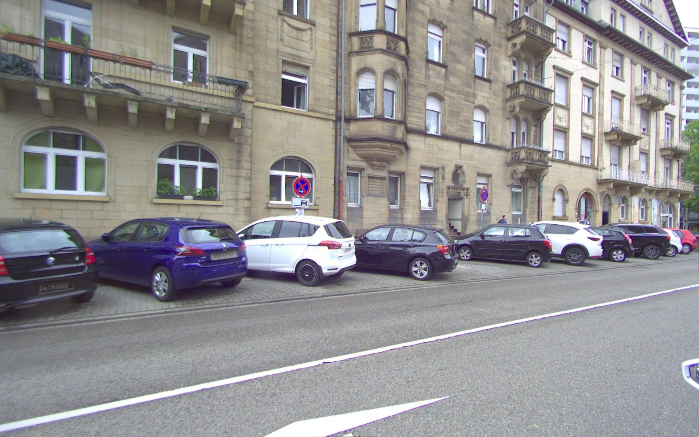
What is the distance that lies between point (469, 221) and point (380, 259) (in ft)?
37.3

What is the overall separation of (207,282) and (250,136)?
7.05 m

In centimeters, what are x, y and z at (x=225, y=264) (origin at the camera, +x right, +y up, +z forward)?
(-248, -81, 702)

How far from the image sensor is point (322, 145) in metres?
15.2

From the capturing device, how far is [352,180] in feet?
53.6

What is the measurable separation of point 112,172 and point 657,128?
42.2 metres

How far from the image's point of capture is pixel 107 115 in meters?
10.9

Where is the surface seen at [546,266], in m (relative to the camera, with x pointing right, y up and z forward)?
(7.06, -1.56, 13.02)

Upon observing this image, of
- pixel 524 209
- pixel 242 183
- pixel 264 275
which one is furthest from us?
pixel 524 209

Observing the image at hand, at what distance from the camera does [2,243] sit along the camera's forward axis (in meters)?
5.34

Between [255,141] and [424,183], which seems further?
[424,183]

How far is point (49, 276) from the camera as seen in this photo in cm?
545

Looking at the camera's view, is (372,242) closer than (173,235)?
No

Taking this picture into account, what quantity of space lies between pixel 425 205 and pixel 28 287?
16.0 meters

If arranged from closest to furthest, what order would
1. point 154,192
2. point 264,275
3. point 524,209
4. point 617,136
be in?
point 264,275 → point 154,192 → point 524,209 → point 617,136

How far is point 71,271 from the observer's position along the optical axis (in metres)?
5.69

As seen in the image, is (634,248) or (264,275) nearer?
(264,275)

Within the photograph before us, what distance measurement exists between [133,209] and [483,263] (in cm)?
1188

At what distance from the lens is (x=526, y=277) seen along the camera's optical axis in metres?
10.4

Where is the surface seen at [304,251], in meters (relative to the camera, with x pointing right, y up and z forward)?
(-1.13, -0.67, 8.40)

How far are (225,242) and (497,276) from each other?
25.9ft

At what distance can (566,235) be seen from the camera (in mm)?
14504

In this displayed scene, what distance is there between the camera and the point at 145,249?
22.3 feet
